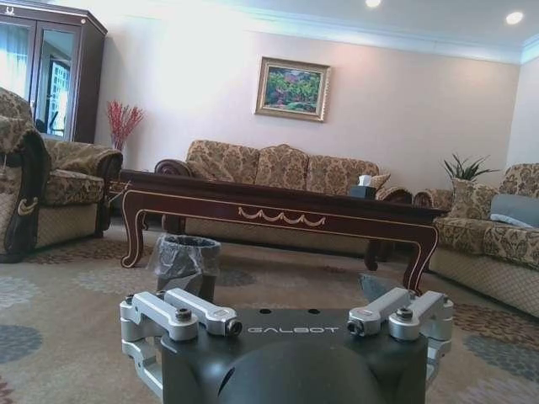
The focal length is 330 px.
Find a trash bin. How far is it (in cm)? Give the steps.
Pixel: (184, 261)
Edges: (151, 257), (218, 271)
Apparent span = √((218 − 151)² + (271 − 257)²) = 68 px
Physical span ≈ 24.9 cm
Distance from the camera = focal length × physical span / apparent span = 330 × 24.9 / 68 = 120.8 cm
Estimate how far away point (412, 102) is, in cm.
377.2
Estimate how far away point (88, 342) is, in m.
0.914
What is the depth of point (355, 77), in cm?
375.8
